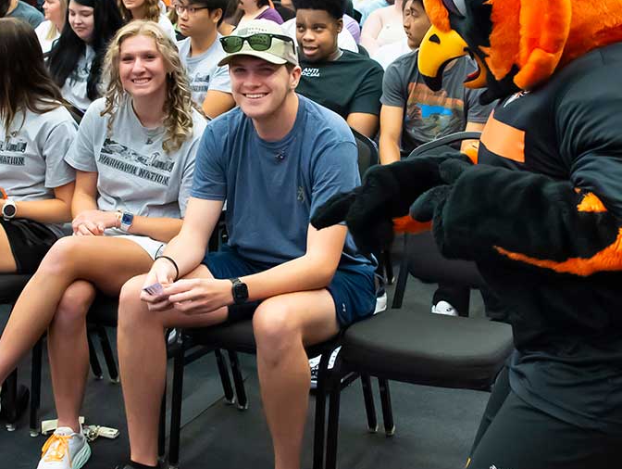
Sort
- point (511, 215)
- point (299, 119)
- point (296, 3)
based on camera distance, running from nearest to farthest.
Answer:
point (511, 215) → point (299, 119) → point (296, 3)

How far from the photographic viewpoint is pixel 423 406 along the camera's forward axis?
3581 mm

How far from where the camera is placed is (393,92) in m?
4.35

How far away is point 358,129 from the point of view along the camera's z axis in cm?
449

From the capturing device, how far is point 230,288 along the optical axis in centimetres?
281

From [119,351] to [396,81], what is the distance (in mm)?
1930

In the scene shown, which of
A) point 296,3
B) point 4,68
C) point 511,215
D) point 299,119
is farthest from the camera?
point 296,3

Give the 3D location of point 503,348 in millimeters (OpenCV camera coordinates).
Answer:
(481, 286, 2808)

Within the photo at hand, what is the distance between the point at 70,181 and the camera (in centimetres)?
355

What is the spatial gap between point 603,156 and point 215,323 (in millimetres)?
1498

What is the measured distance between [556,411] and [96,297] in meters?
1.71

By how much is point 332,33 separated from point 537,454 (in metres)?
3.01

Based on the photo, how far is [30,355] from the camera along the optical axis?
393 cm

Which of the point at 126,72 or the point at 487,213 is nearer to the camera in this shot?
the point at 487,213

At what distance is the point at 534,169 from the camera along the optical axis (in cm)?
175

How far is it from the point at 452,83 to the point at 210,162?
5.09 ft

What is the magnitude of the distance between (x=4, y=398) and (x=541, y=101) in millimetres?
2208

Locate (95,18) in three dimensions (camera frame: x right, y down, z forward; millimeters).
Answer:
(-941, -947, 4697)

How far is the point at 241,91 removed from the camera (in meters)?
2.86

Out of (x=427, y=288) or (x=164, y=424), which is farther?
(x=427, y=288)

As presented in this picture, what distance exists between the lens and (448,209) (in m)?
1.67

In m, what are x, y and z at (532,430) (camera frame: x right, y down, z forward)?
(0.35, 0.31, 1.79)
